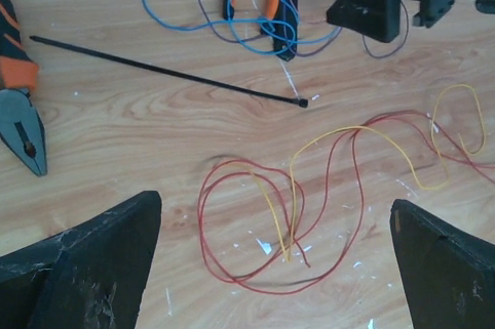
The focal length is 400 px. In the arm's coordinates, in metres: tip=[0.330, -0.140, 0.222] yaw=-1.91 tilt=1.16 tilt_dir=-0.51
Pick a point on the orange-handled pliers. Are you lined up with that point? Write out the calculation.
Orange-handled pliers: pixel (16, 121)
Spot straight below the gripper: (186, 232)
Gap right in the image ≈ -0.133 m
Gap up in the image ≈ 0.073 m
Image right, in the arm's axes = (cos(yaw), sin(yaw)) = (cos(-1.91), sin(-1.91)) = (-0.333, -0.943)
Image up, in the arm's axes = (-sin(yaw), cos(yaw)) = (0.943, -0.333)
Move = gap right × image right + gap up × image up = -0.133 × (-0.333, -0.943) + 0.073 × (0.943, -0.333) = (0.113, 0.101) m
Goal = tip + move = (0.330, -0.140) + (0.113, 0.101) = (0.443, -0.039) m
Length of the move = √(0.113² + 0.101²) = 0.152 m
Lined up (within 0.02 m)? 0.152 ≥ 0.02, so no
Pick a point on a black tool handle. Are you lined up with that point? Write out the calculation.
Black tool handle: pixel (286, 44)
Spot straight below the gripper: (186, 232)
Gap right in the image ≈ 0.084 m
Gap up in the image ≈ 0.192 m
Image right, in the arm's axes = (cos(yaw), sin(yaw)) = (cos(-1.91), sin(-1.91)) = (-0.333, -0.943)
Image up, in the arm's axes = (-sin(yaw), cos(yaw)) = (0.943, -0.333)
Move = gap right × image right + gap up × image up = 0.084 × (-0.333, -0.943) + 0.192 × (0.943, -0.333) = (0.153, -0.143) m
Goal = tip + move = (0.330, -0.140) + (0.153, -0.143) = (0.483, -0.283) m
Length of the move = √(0.153² + (-0.143)²) = 0.209 m
Lined up (within 0.02 m)? 0.209 ≥ 0.02, so no
